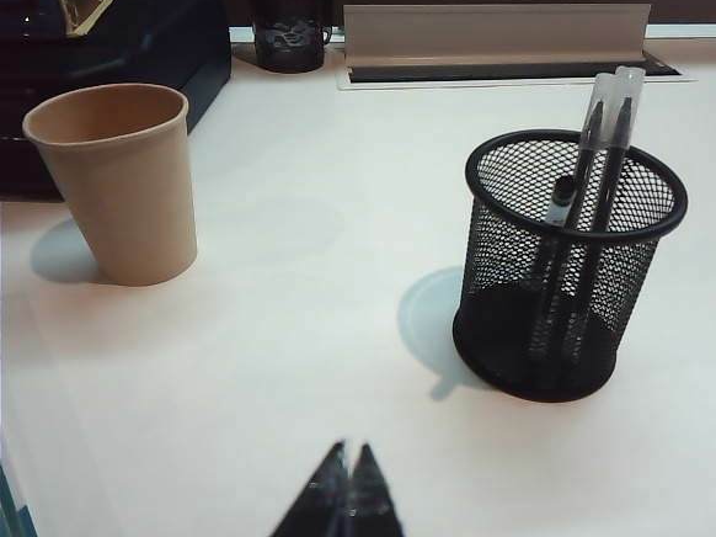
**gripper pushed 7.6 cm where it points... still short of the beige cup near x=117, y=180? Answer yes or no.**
Yes.

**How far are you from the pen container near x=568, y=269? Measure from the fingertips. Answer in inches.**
5.7

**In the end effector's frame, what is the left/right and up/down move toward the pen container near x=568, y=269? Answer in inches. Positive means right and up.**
(2.8, -1.4)

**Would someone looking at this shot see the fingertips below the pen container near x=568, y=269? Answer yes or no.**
Yes.

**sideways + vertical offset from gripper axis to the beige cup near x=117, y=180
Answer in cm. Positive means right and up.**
(-13.1, -2.6)

